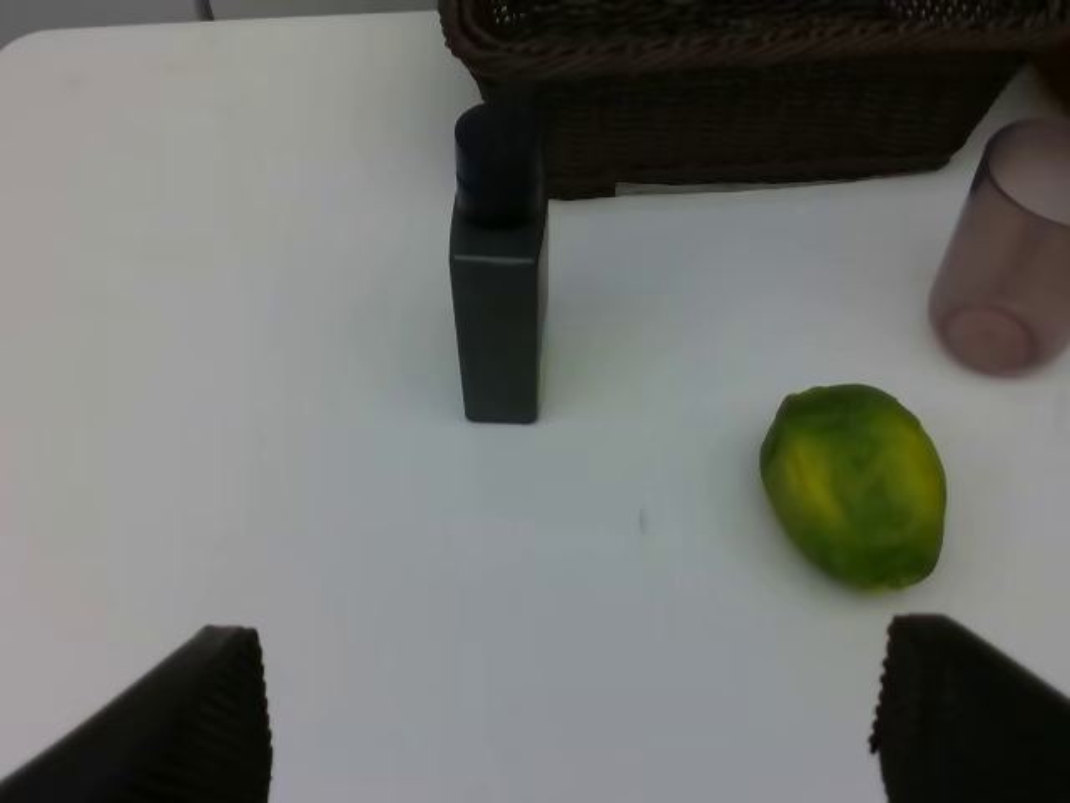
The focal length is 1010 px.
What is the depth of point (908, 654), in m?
0.107
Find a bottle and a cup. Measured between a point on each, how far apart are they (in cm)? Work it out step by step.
Bottle: pixel (500, 285), depth: about 37.2 cm
Cup: pixel (1002, 268), depth: about 42.3 cm
Difference in the image plane: about 20.6 cm
Depth difference = 42.3 - 37.2 = 5.1 cm
Distance = sqrt(difference in the image plane^2 + depth difference^2) = sqrt(20.6^2 + 5.1^2) = 21.2 cm
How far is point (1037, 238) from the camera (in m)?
0.401
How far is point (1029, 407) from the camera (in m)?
0.459
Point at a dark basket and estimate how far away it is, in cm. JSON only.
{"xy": [736, 84], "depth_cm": 48.1}
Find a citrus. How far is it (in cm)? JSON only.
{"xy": [853, 485], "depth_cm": 37.9}
